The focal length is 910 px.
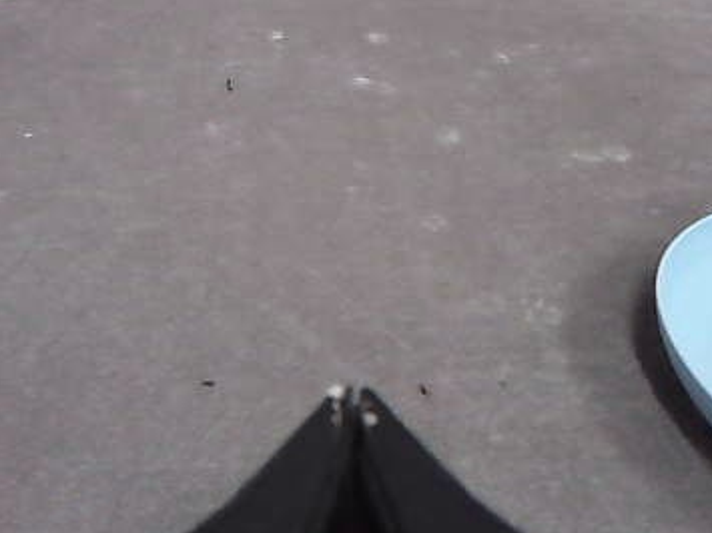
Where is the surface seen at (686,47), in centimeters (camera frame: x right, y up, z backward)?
(22.3, 14.8, -61.2)

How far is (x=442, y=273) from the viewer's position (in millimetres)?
372

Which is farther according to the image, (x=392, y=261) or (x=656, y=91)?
(x=656, y=91)

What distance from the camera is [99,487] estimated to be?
26.8 cm

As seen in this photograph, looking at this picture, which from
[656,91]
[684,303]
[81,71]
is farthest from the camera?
[656,91]

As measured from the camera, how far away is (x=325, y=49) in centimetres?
56.8

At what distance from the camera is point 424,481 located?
0.101 m

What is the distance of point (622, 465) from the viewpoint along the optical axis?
0.292m

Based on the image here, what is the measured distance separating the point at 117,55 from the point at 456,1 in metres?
0.258

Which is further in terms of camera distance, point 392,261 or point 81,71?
point 81,71

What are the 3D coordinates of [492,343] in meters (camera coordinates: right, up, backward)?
(0.050, -0.029, -0.337)

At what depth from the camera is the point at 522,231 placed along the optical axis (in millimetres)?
406

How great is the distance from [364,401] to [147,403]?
0.188 meters

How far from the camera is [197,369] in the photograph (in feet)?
1.027

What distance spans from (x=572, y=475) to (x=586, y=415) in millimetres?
29

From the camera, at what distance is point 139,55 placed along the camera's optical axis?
536 mm

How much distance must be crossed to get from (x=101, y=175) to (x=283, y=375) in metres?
0.160

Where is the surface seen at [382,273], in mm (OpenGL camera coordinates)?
(11, -3, -369)

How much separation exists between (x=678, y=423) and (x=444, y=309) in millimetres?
93

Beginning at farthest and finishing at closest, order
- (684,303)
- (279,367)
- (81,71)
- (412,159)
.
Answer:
(81,71), (412,159), (684,303), (279,367)

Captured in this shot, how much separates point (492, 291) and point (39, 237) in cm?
18.5

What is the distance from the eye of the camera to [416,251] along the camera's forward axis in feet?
1.263

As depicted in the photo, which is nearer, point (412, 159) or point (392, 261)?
point (392, 261)
